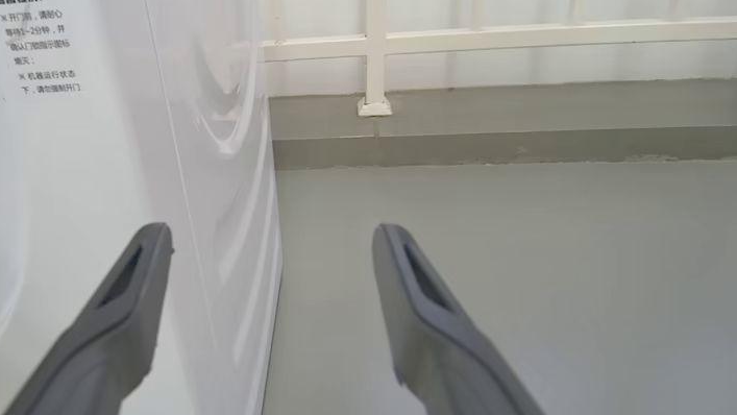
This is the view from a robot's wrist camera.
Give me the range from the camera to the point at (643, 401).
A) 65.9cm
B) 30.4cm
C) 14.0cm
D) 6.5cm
A
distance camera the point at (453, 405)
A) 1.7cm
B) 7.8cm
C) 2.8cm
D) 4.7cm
B
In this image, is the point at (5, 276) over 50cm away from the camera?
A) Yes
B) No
B
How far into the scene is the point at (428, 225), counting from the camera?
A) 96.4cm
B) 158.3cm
A
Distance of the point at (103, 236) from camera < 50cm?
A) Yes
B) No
A
